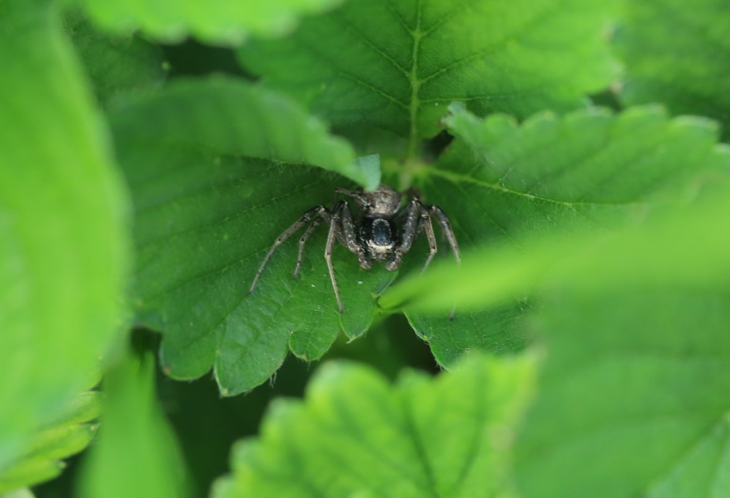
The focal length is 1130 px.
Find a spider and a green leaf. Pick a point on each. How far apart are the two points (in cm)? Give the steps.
Spider: pixel (369, 231), depth ≈ 12.8 cm
Green leaf: pixel (234, 230), depth ≈ 10.9 cm
Offset in the image plane ≈ 1.3 cm
Depth offset = 12.8 - 10.9 = 1.9 cm
Distance = √(offset in the image plane² + depth offset²) = √(1.3² + 1.9²) = 2.3 cm
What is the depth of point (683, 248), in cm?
8.0
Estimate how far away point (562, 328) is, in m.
0.081
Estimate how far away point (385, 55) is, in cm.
10.9
